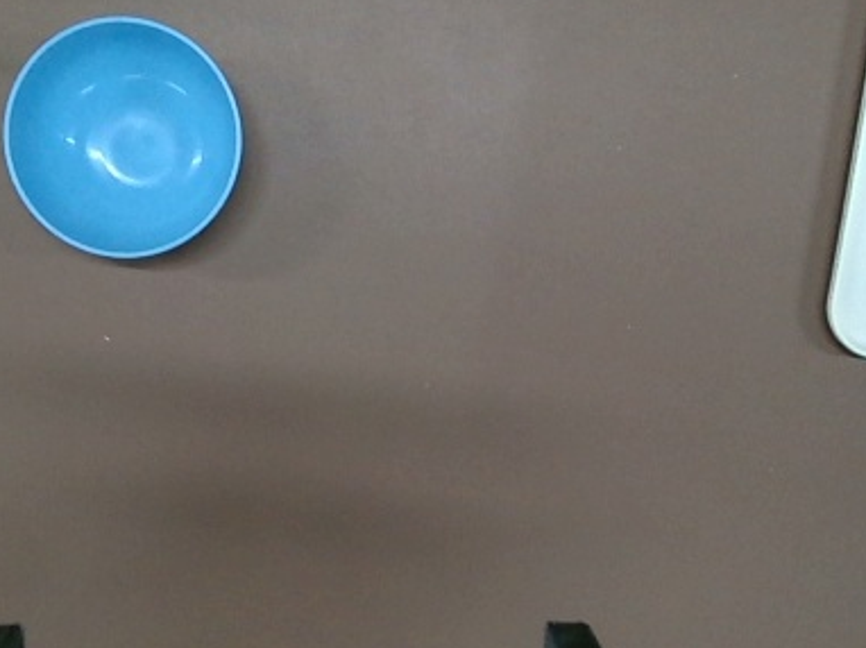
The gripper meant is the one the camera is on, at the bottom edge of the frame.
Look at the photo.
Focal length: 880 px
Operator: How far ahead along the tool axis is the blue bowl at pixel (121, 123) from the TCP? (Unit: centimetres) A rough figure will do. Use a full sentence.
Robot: The fingertips would come level with the blue bowl at pixel (121, 123) after a forward move of 38 cm.
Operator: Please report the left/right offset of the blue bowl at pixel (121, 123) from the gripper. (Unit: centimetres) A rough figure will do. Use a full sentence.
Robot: The side offset from the fingertips to the blue bowl at pixel (121, 123) works out to 12 cm to the left.
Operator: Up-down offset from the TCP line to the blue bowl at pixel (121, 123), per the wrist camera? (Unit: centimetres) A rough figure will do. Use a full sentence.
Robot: The gripper's vertical error to the blue bowl at pixel (121, 123), expressed in its own frame, is 14 cm up.
